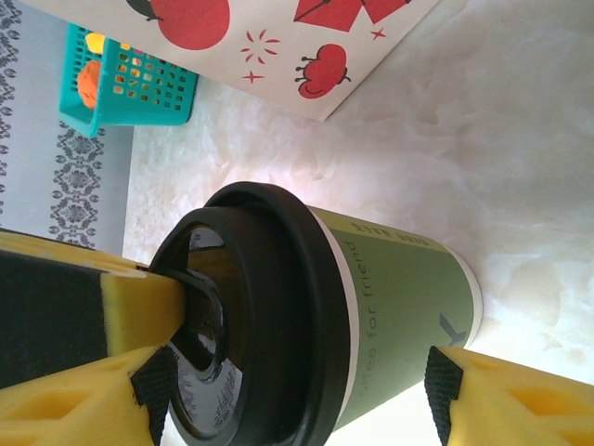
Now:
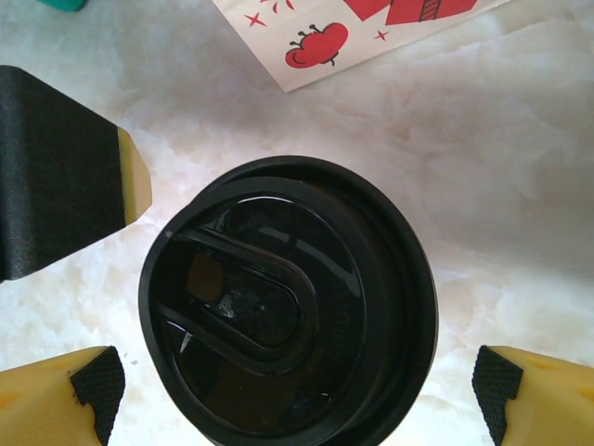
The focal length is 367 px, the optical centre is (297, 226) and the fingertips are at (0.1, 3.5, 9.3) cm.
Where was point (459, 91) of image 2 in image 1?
[478, 48]
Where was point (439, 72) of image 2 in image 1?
[452, 38]
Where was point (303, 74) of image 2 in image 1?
[327, 100]
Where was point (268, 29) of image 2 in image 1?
[268, 78]
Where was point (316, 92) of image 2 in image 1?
[346, 111]
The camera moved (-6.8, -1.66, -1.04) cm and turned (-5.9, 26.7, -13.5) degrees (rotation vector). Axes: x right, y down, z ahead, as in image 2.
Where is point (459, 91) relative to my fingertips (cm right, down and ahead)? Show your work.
In image 1: (478, 48)
Lens distortion: small
Without the rotation = (478, 48) rotated by (5.9, -26.7, 13.5) degrees = (336, 51)
Disparity in x = 336 - 459 = -123 px
Pixels from centre = 336 - 297 = 39 px
Depth = (focal length × move right - pixels from centre × move ahead) / disparity = (367 × (-6.8) - 39 × (-1.04)) / (-123) = (-2495.6 - (-40.56)) / (-123) = -2455.04 / (-123) = 20.0 cm
Right of the camera ≈ 9.0 cm
Down from the camera ≈ -7.5 cm
From the fingertips = (right, down, depth) - fingertips = (9.0, -7.5, 20.0) - (0.1, 3.5, 9.3) = (8.9, -11.0, 10.7) cm
Would closing now pinch that exact spot? no
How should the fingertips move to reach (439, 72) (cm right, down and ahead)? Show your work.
In image 1: (452, 38)
Lens distortion: small
Without the rotation = (452, 38) rotated by (5.9, -26.7, 13.5) degrees = (318, 31)
Disparity in x = 318 - 439 = -121 px
Pixels from centre = 318 - 297 = 21 px
Depth = (focal length × move right - pixels from centre × move ahead) / disparity = (367 × (-6.8) - 21 × (-1.04)) / (-121) = (-2495.6 - (-21.84)) / (-121) = -2473.76 / (-121) = 20.4 cm
Right of the camera = (x - centre x) × depth / focal length = (439 - 297) × 20.4 / 367 = 7.9 cm
Down from the camera = (y - centre y) × depth / focal length = (72 - 226) × 20.4 / 367 = -8.6 cm
From the fingertips = (right, down, depth) - fingertips = (7.9, -8.6, 20.4) - (0.1, 3.5, 9.3) = (7.8, -12.1, 11.1) cm
Would closing now pinch that exact spot? no
